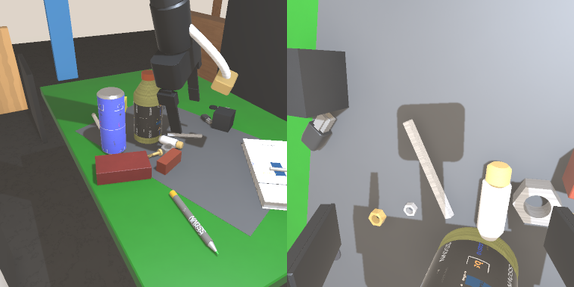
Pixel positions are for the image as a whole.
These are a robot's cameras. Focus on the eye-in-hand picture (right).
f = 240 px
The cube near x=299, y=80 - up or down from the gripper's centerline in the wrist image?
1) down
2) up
2) up

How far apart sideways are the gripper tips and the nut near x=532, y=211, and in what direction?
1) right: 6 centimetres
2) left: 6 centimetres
1) right: 6 centimetres

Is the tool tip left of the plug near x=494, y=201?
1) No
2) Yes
2) Yes

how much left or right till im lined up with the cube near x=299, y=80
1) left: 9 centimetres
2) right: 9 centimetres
1) left: 9 centimetres

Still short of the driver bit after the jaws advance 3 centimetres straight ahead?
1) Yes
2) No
1) Yes

